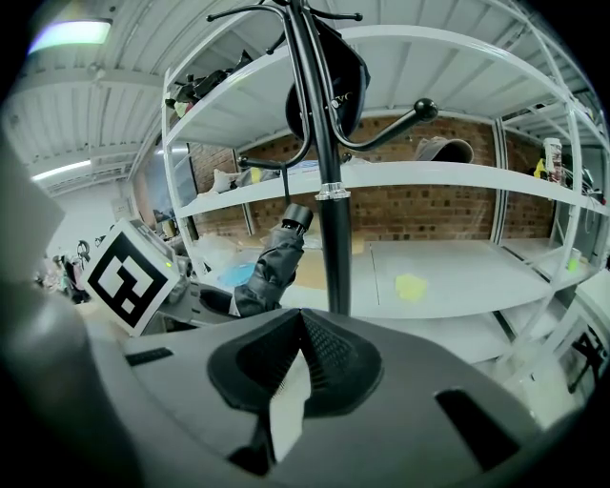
How far back from the spot at pixel (x=222, y=121) is the spot at pixel (x=255, y=212) along the optical axis? Report lengths in centimeters. Round it.
Answer:
Around 70 cm deeper.
How far back from the umbrella located at (x=269, y=270) is the rack located at (x=335, y=258) along the optical axis? Report lengths in centimeters. Round it.
Answer:
Around 7 cm deeper.
How far back from the spot at pixel (x=285, y=286) is the spot at pixel (x=315, y=169) along the optical axis? Report lengths in centimeters. Round it.
Answer:
Around 25 cm deeper.
How far back from the spot at pixel (x=187, y=310) is the spot at pixel (x=174, y=209) along the optical axis? Report lengths in centimeters. Round it.
Answer:
Around 54 cm deeper.
What's the distance to the spot at pixel (x=301, y=276) from the camera position? Report lengths in centimeters. Round it.
Answer:
It's about 56 cm away.
how far is the spot at pixel (x=301, y=276) from the umbrella located at (x=269, y=270) in real life
Report lengths in centimeters. Round it.
Answer:
Approximately 41 cm.
